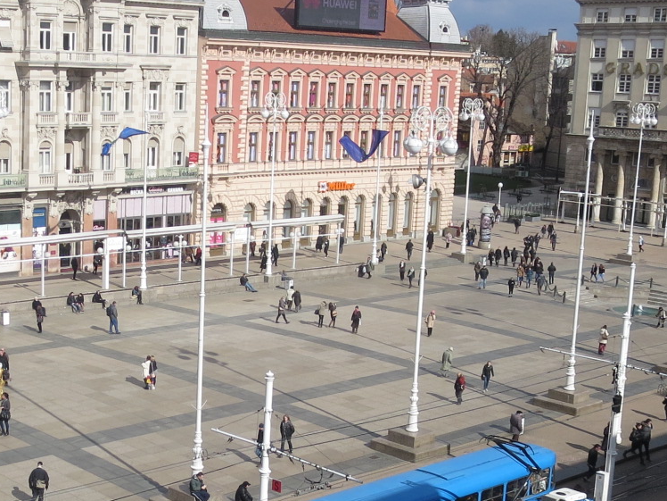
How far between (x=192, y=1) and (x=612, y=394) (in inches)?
1506

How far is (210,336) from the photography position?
51.7 meters

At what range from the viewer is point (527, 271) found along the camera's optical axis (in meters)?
71.7

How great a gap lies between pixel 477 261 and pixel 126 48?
2592cm

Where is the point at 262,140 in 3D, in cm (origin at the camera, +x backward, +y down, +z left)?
(-7919, -740, 484)

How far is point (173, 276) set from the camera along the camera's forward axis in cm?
6601

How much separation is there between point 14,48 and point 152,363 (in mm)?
28443

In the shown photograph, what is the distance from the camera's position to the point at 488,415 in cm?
4236

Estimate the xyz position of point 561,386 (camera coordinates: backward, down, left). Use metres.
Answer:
(-46.79, 5.25, -8.63)

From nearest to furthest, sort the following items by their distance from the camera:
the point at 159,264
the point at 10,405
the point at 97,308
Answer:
the point at 10,405, the point at 97,308, the point at 159,264

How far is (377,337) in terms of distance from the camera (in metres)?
54.1

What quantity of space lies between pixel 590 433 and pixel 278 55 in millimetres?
44108

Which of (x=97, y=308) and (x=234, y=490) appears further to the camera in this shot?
(x=97, y=308)

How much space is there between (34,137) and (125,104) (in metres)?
7.08

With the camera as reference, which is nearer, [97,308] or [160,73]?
[97,308]

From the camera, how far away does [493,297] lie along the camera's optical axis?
67.0m

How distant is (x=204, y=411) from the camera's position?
40.0m

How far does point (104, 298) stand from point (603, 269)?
1310 inches

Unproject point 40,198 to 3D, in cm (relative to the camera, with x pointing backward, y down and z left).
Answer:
(-6555, -303, 1677)

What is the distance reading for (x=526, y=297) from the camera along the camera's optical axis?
67469mm

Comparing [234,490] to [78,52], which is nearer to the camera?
[234,490]

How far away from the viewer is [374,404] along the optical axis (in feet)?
139

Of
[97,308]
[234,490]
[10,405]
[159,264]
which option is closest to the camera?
[234,490]
